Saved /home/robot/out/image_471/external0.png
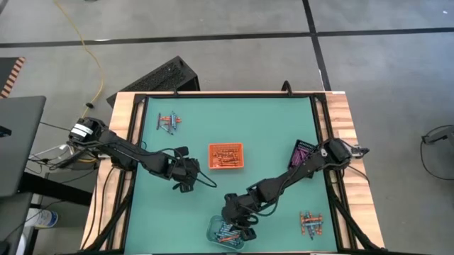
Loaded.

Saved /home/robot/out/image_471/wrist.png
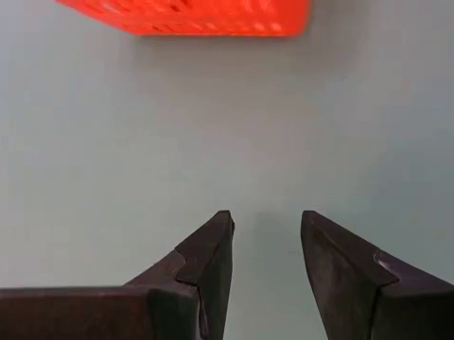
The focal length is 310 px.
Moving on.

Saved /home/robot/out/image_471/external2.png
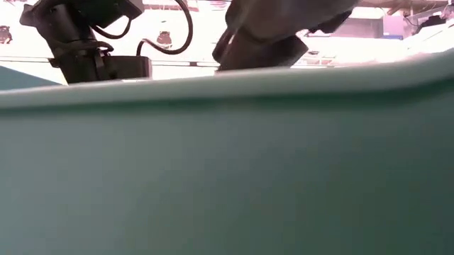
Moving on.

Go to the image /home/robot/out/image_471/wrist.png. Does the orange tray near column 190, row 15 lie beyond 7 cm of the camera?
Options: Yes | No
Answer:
Yes
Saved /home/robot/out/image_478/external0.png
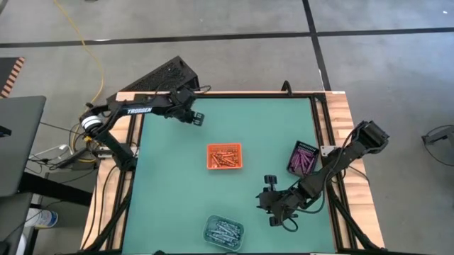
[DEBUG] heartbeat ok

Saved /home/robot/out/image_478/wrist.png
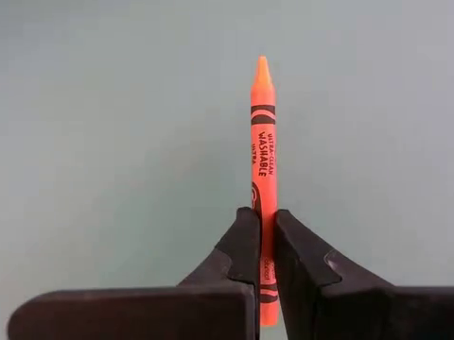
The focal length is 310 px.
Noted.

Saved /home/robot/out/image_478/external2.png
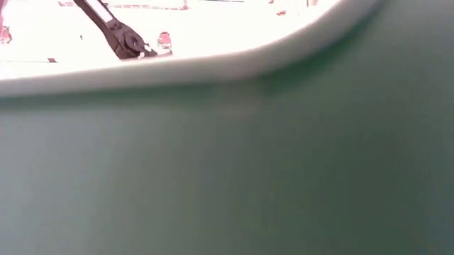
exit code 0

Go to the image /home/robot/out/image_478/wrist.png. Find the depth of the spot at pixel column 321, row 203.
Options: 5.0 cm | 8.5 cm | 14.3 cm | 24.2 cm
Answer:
14.3 cm
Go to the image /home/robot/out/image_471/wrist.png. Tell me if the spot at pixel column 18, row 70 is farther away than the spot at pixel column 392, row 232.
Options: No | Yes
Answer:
Yes
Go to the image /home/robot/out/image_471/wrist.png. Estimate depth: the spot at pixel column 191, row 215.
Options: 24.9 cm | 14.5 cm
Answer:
14.5 cm
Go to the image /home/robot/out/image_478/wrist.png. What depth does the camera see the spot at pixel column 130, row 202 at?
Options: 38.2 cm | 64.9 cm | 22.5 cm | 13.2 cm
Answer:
13.2 cm
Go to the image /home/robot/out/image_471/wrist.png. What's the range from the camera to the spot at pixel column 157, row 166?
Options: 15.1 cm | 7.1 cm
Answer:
15.1 cm
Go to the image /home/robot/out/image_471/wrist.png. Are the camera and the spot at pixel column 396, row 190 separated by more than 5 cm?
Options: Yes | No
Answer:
Yes
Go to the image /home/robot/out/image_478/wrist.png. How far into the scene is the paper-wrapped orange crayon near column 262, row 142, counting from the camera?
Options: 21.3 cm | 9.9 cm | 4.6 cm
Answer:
9.9 cm
